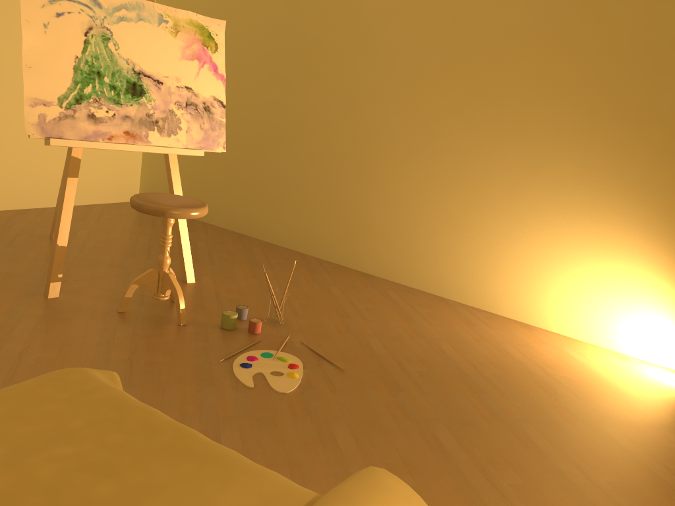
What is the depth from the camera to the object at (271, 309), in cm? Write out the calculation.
Edge pixels: (278, 295), (275, 324)
Actual size parallel to the image plane ≈ 14.6 cm
Apparent size = √((278 − 275)² + (324 − 295)²) = 29 px
Focal length ≈ 580 px
Depth = focal length × actual size / apparent size = 580 × 14.6 / 29 = 292.0 cm
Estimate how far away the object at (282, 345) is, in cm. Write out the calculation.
Edge pixels: (289, 336), (273, 358)
Actual size parallel to the image plane ≈ 12.4 cm
Apparent size = √((289 − 273)² + (358 − 336)²) = 27 px
Depth = focal length × actual size / apparent size = 580 × 12.4 / 27 = 266.4 cm
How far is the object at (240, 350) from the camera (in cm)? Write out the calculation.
Edge pixels: (219, 361), (260, 340)
Actual size parallel to the image plane ≈ 19.8 cm
Apparent size = √((260 − 219)² + (361 − 340)²) = 46 px
Depth = focal length × actual size / apparent size = 580 × 19.8 / 46 = 249.7 cm
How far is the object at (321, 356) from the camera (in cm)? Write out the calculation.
Edge pixels: (301, 342), (344, 371)
Actual size parallel to the image plane ≈ 23.3 cm
Apparent size = √((344 − 301)² + (371 − 342)²) = 52 px
Depth = focal length × actual size / apparent size = 580 × 23.3 / 52 = 259.9 cm
